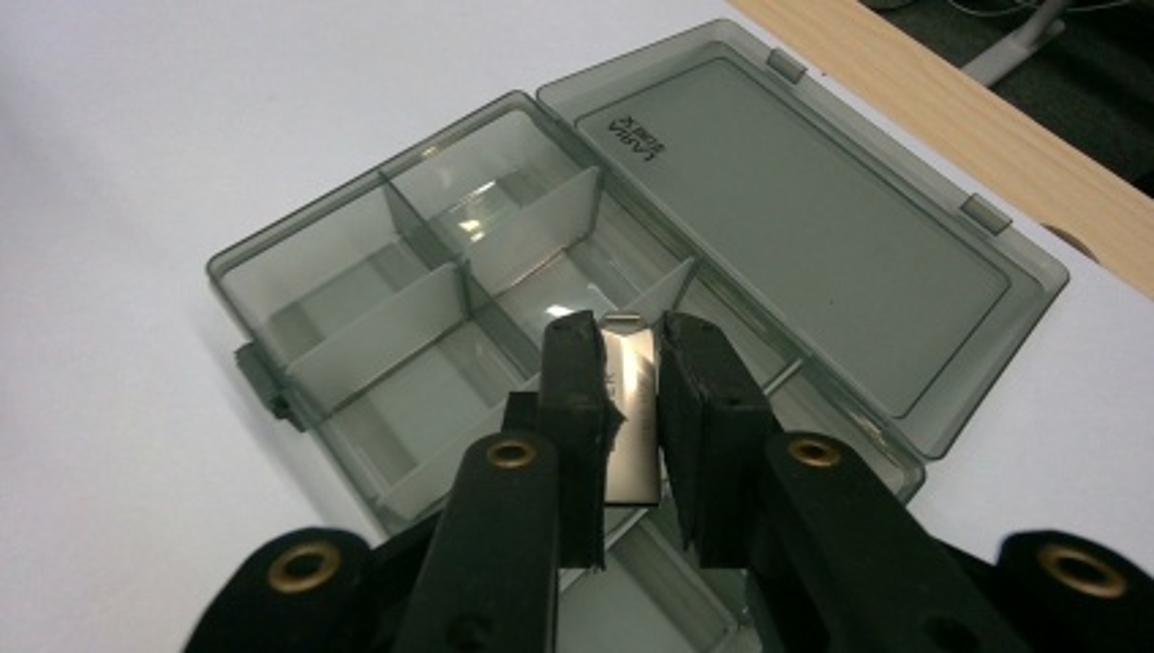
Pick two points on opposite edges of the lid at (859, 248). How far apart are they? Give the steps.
Physical span ~ 20.6 cm
Endpoints: (626, 58), (1003, 366)
Apparent span = sqrt((1003 - 626)**2 + (366 - 58)**2) = 487 px
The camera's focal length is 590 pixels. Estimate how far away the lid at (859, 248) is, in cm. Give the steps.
Distance from the camera = focal length * physical span / apparent span = 590 * 20.6 / 487 = 25.0 cm
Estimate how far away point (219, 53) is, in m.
0.279
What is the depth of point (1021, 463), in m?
0.222
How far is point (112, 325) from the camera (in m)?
0.217
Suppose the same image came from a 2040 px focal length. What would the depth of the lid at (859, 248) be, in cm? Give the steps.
Distance from the camera = focal length * physical span / apparent span = 2040 * 20.6 / 487 = 86.3 cm
